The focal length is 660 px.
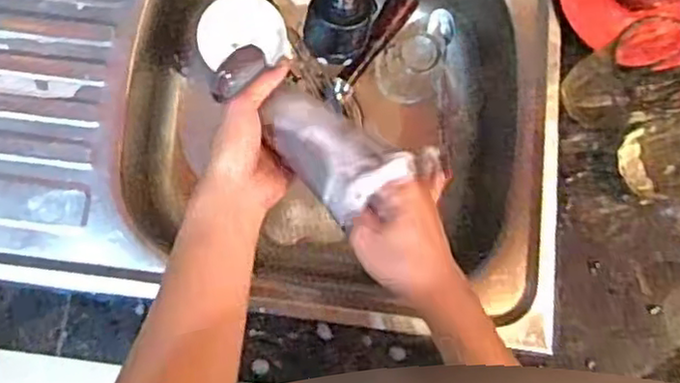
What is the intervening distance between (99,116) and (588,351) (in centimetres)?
48.9

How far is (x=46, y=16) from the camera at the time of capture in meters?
0.601

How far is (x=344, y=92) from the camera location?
0.739 m

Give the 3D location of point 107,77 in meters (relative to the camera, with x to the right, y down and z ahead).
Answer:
(-0.224, -0.109, 0.607)

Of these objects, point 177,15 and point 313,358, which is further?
point 177,15

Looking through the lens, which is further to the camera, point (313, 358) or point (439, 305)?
point (313, 358)

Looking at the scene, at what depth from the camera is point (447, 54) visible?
0.758 meters

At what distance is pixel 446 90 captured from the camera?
2.505 feet

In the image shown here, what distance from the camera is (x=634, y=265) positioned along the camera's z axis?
25.66 inches

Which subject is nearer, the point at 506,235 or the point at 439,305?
the point at 439,305

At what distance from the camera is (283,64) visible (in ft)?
1.708

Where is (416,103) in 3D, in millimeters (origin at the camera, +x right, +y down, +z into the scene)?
(85, -104, 773)

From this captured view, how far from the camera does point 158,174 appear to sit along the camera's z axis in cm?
68.1

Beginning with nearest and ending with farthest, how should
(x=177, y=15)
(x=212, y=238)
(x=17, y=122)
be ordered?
(x=212, y=238) < (x=17, y=122) < (x=177, y=15)

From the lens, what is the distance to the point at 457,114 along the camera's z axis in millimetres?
757

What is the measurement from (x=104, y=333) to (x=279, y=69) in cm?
28.1

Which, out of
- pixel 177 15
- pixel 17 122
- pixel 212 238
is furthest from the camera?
pixel 177 15

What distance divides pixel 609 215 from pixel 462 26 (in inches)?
9.64

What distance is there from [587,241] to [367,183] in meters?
0.251

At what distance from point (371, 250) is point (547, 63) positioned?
28.1cm

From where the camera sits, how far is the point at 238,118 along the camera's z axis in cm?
50.4

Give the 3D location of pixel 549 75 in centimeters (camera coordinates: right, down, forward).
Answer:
(19.5, -11.2, 65.2)

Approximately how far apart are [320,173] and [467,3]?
31.8 cm
